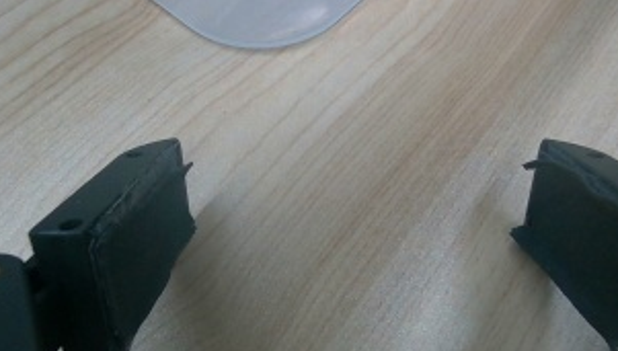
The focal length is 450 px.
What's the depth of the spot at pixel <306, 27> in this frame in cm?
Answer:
12.7 cm
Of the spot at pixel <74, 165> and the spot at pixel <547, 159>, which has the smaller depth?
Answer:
The spot at pixel <547, 159>
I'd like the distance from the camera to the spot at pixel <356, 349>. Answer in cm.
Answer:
9.1 cm
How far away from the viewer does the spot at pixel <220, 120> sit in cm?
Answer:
11.5 cm
